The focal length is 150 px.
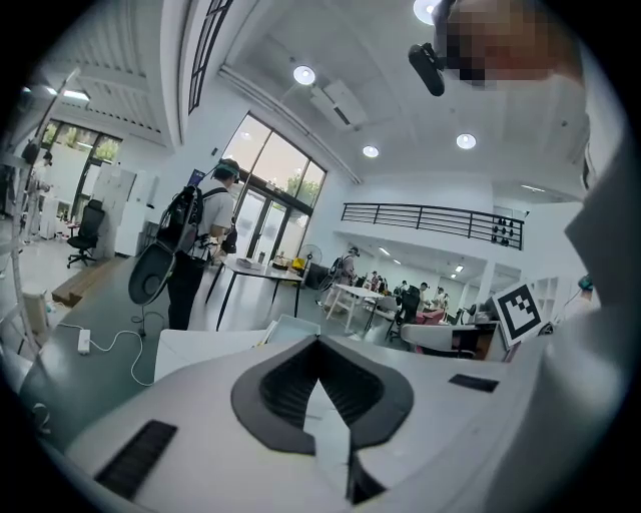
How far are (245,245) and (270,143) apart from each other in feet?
10.987

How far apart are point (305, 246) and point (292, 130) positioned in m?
3.976

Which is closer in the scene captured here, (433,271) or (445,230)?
(445,230)

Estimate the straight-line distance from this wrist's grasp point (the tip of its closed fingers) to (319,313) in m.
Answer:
3.288

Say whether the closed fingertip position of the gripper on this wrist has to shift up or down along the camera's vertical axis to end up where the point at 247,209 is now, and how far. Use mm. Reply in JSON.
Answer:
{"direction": "up", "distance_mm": 1428}

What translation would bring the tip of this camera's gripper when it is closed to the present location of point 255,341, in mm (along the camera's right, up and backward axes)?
(-288, -316, -464)

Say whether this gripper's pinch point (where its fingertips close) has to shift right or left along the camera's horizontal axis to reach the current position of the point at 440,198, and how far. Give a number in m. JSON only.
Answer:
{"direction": "right", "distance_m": 3.565}

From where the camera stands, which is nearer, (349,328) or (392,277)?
(349,328)

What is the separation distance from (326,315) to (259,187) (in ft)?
13.216

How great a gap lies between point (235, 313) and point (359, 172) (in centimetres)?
626.7

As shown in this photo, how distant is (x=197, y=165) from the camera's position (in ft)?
8.962

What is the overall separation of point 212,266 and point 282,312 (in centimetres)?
241.6

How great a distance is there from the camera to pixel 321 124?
157.99 inches

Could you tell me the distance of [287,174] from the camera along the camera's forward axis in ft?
15.536

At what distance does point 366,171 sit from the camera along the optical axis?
17.773ft

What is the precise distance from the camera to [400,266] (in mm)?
5103

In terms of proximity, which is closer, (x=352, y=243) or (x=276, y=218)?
(x=276, y=218)

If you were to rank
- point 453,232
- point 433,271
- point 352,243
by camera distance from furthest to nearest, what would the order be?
point 352,243 → point 433,271 → point 453,232

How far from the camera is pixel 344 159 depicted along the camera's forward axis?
5121 mm

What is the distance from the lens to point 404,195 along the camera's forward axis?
14.680 ft

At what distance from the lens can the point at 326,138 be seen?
4475mm

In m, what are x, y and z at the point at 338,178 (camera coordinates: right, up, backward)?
(0.693, 3.098, -5.663)

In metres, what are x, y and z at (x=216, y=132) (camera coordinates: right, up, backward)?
(-2.640, 3.138, -2.749)

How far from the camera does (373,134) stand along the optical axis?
374.8cm

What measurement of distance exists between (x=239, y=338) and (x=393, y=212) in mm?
5219

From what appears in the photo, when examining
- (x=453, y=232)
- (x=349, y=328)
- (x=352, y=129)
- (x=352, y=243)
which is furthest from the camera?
(x=352, y=243)

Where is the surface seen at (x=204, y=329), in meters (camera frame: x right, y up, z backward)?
(-1.411, -0.894, -1.471)
